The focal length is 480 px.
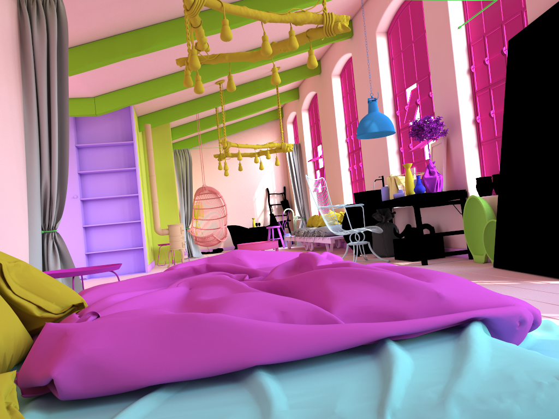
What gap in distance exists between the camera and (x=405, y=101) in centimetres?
739

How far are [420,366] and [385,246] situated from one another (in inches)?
227

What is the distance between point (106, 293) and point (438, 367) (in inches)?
56.5

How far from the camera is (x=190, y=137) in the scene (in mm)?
13933

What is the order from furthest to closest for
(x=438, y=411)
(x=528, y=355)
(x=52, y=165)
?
1. (x=52, y=165)
2. (x=528, y=355)
3. (x=438, y=411)

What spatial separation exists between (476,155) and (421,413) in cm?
518

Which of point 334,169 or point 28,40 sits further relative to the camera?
point 334,169

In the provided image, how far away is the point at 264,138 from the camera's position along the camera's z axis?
47.9 feet

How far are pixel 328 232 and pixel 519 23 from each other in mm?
4725

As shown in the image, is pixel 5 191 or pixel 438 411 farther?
pixel 5 191

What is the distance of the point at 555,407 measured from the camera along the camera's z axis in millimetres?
1103

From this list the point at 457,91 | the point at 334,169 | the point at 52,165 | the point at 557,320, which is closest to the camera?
the point at 557,320

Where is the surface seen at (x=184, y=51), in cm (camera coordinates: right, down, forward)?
(-140, -244, 718)

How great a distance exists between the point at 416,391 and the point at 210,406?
1.58 feet

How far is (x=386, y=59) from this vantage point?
7.74 metres

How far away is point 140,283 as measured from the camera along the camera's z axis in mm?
2213

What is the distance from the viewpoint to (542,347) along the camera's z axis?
202 cm

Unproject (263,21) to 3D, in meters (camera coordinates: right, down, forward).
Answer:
(-0.14, -1.67, 4.16)

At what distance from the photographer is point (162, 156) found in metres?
10.8

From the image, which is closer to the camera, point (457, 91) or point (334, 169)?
point (457, 91)

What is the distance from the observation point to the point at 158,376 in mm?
1196

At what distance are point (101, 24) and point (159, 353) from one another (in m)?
5.21

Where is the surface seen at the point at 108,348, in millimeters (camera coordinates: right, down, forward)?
(-420, 328, 1192)
